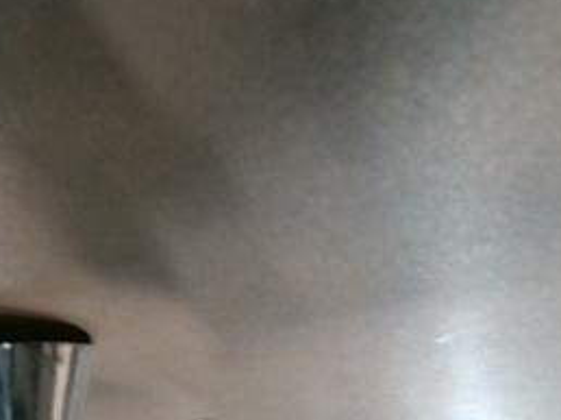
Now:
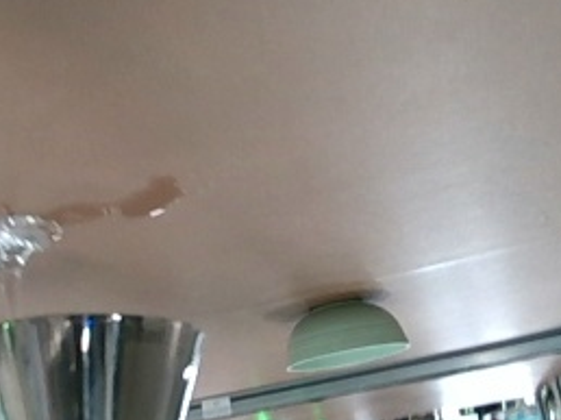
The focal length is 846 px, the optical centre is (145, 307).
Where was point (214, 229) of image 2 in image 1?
out of view
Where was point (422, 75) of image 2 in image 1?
out of view
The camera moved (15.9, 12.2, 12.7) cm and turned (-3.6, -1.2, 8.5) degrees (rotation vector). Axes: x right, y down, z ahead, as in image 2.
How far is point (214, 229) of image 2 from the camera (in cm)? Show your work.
Match in image 1: out of view, so can't triangulate
Estimated depth: about 55.8 cm
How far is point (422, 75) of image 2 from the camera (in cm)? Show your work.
Match in image 1: out of view, so can't triangulate
Estimated depth: about 37.6 cm
